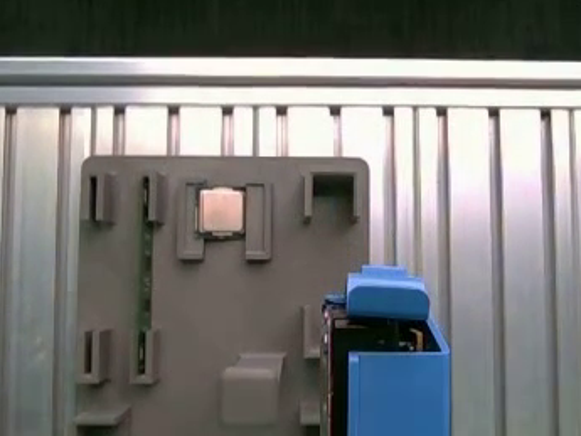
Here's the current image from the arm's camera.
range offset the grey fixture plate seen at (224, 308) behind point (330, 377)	33.8 cm
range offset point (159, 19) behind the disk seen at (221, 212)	86.9 cm
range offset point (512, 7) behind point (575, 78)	83.4 cm
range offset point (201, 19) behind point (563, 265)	85.8 cm
